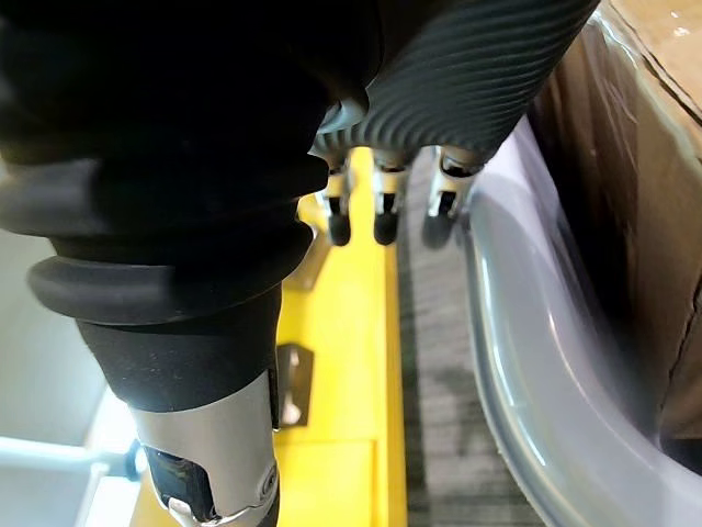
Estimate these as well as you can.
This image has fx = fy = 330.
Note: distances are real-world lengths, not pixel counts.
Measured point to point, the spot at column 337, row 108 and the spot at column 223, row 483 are 7.5 cm apart.
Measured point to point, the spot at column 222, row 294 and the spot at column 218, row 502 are 4.5 cm apart.
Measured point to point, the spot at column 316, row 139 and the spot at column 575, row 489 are 11.8 cm apart.
